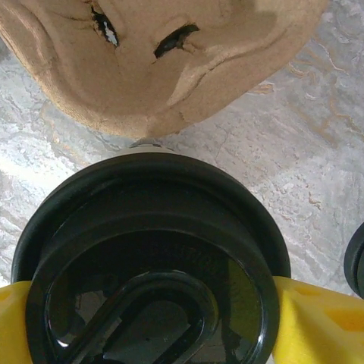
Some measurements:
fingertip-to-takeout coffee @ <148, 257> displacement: Left: 0.0 inches, up: 0.9 inches and back: 0.4 inches
